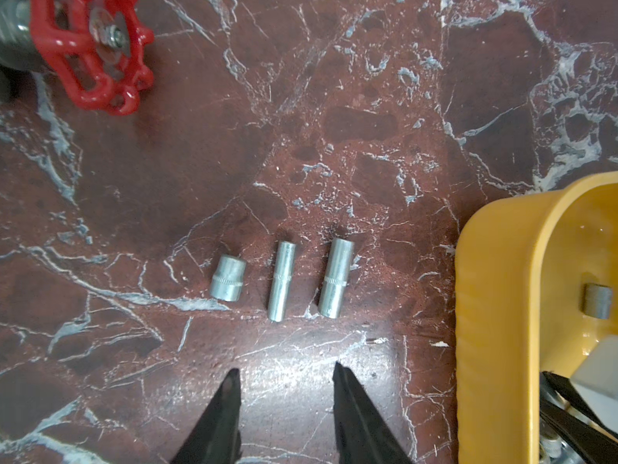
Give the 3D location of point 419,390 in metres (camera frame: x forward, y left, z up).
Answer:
(0.205, -0.082, -0.111)

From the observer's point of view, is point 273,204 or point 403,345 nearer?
point 273,204

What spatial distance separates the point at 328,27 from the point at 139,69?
117 mm

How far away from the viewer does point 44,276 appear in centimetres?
13.7

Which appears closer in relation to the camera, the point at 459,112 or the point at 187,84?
the point at 187,84

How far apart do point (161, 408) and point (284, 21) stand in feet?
0.785

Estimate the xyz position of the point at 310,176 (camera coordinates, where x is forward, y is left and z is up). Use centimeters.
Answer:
(17.3, 0.0, 3.4)

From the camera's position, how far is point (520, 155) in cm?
21.5

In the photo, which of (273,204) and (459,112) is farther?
(459,112)

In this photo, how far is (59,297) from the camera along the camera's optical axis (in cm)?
13.9

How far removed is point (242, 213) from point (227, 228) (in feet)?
0.042

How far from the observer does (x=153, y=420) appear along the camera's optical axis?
15.7 cm

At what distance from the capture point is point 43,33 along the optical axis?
0.084 metres

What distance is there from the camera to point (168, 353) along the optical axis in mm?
156

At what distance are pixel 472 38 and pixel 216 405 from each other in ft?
0.852

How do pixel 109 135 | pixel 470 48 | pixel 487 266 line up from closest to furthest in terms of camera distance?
pixel 109 135 → pixel 487 266 → pixel 470 48

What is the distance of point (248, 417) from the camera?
6.76 inches

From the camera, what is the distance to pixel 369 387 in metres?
0.194

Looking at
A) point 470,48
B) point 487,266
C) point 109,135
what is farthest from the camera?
point 470,48

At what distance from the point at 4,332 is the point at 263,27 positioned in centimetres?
22.4

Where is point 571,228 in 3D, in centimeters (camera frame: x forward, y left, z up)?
(22.9, -21.0, 0.3)

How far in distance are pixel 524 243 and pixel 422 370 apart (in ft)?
0.370

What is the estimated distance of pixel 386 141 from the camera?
185mm
